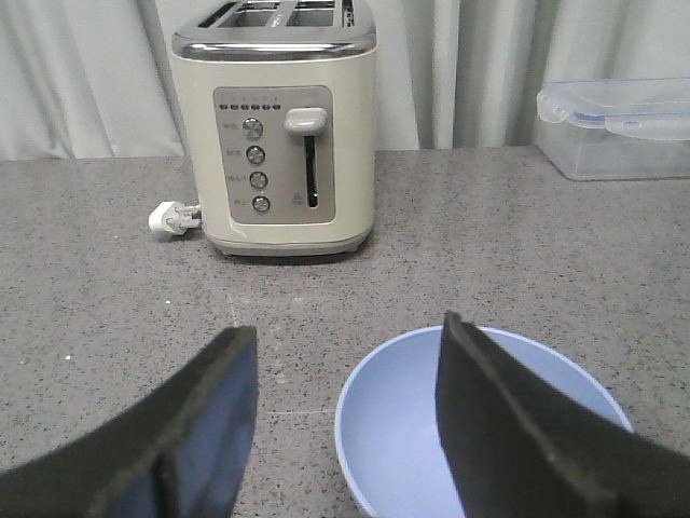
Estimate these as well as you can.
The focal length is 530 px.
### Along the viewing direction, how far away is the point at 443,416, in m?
~0.113 m

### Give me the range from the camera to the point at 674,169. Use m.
~0.564 m

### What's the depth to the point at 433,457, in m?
~0.284 m

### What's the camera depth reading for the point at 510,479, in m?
~0.081 m

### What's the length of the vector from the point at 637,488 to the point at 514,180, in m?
~0.551 m

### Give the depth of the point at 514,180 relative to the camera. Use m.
~0.583 m

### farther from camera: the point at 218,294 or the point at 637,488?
the point at 218,294

